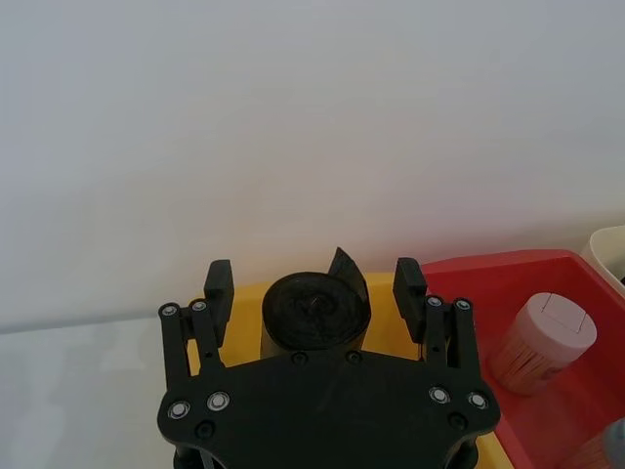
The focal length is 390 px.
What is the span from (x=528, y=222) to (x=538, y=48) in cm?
18.2

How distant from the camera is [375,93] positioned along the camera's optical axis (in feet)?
0.86

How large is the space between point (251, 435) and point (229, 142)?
206 millimetres

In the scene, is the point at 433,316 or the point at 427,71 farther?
the point at 427,71

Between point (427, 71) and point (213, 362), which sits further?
point (427, 71)

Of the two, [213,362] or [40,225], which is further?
[40,225]

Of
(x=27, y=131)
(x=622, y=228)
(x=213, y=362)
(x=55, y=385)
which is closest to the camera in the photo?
(x=213, y=362)

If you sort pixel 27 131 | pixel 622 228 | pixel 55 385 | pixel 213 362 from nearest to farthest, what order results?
pixel 213 362 → pixel 27 131 → pixel 55 385 → pixel 622 228

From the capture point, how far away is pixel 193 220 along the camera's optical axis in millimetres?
301

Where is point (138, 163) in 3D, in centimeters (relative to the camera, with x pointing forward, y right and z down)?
(25.9, -11.8, -4.9)

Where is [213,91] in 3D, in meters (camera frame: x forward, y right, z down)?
(0.238, -0.061, -0.090)

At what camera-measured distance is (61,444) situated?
27.3cm

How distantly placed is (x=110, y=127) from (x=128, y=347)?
7.68 inches

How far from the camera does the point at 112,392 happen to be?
30.5 centimetres

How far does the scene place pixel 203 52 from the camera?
0.734 ft

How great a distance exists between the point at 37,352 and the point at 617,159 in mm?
553

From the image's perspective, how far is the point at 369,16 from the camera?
22.7 cm

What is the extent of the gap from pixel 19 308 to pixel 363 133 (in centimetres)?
32.0

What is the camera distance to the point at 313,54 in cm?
23.5

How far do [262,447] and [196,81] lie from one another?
0.21 meters

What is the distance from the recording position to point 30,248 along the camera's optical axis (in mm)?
288

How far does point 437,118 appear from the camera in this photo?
286mm

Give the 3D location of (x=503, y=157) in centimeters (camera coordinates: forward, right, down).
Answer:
(32.8, 16.5, -6.7)
